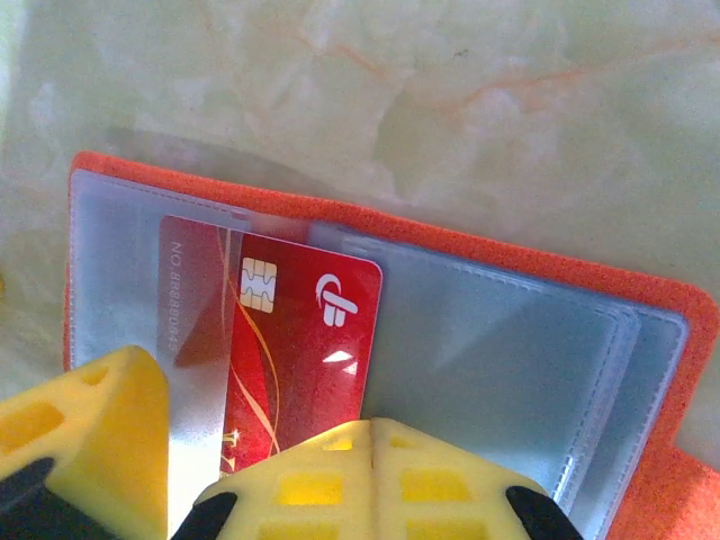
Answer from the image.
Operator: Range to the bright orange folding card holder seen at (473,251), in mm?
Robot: 87 millimeters.
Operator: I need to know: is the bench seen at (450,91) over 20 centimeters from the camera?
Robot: Nope.
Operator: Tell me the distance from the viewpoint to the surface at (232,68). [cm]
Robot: 10.1 centimeters.
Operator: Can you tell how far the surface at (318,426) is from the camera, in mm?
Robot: 102 millimeters.
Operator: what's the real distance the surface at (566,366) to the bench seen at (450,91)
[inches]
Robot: 2.3 inches.
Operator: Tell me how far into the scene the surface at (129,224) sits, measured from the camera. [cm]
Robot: 10.9 centimeters.
